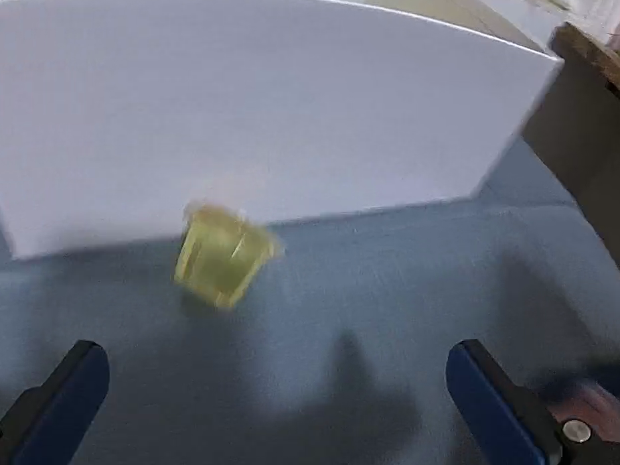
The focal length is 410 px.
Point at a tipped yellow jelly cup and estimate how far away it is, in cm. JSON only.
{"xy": [225, 256], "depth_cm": 16.2}
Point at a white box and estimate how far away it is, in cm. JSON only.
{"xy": [221, 109], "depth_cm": 14.0}
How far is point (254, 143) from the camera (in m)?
0.16
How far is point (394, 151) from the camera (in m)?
0.20
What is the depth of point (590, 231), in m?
0.29
